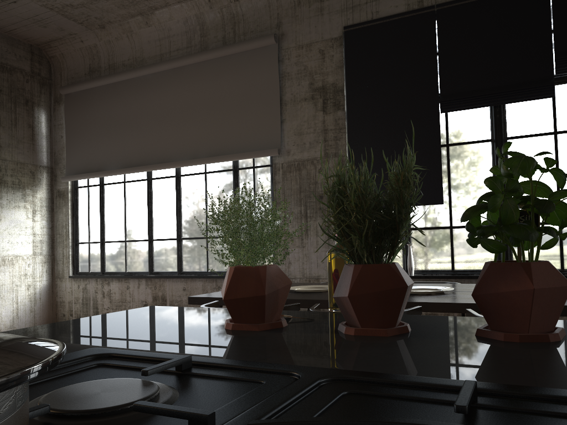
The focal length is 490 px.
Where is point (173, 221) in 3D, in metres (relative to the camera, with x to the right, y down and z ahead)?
(-1.81, -0.11, 8.10)

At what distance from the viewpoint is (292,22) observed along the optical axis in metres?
7.08

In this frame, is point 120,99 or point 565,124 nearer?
point 565,124

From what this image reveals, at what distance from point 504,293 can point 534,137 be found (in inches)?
226

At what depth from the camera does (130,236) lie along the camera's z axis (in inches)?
335

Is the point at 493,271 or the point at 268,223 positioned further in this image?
the point at 268,223

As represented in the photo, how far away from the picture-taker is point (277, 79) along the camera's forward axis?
713 cm

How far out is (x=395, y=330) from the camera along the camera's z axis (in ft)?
2.69

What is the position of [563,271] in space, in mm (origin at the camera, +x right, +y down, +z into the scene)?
(3178, 496, 5572)

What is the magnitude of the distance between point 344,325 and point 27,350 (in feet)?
2.13

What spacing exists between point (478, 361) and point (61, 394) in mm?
486

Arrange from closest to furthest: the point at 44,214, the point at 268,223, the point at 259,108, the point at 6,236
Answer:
1. the point at 268,223
2. the point at 259,108
3. the point at 6,236
4. the point at 44,214

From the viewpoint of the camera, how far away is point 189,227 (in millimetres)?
7956

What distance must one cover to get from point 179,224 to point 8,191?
10.2 feet

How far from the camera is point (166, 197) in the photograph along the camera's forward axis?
8.18 m

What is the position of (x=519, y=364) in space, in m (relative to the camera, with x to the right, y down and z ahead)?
(0.29, 0.17, 0.60)

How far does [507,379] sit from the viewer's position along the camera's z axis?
1.75 feet

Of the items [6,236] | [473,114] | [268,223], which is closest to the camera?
[268,223]

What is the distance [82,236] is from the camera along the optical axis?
904 cm

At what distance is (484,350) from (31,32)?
32.1 ft

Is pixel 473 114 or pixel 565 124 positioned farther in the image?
pixel 473 114

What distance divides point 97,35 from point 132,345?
906 centimetres

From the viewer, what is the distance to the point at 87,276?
28.7 feet
